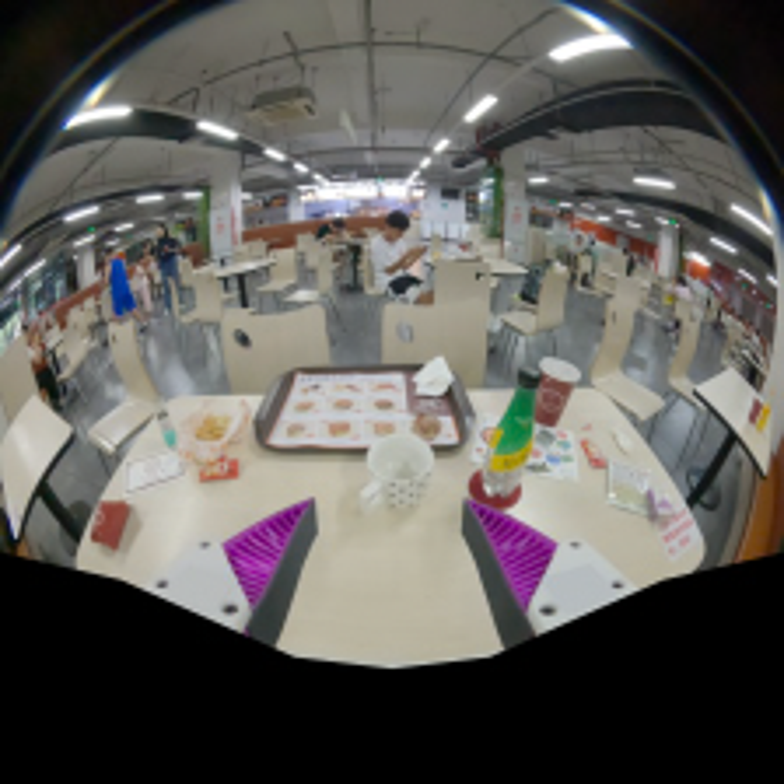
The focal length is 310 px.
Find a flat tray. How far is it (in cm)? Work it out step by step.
Position in the image: (341, 411)
Endpoints: (260, 407), (470, 407)
Size in pixels = 470 - 260 = 210 px
Actual size: about 43.3 cm
Distance = focal length * actual size / size in pixels = 310 * 43.3 / 210 = 63.9 cm
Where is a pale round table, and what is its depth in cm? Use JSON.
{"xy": [369, 603], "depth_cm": 30.4}
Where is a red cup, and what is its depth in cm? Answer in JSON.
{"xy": [554, 386], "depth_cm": 53.4}
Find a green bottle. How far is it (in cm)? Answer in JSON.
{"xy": [512, 439], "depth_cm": 37.3}
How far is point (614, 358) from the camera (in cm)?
138.5
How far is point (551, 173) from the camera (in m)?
5.278
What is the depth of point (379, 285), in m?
2.649
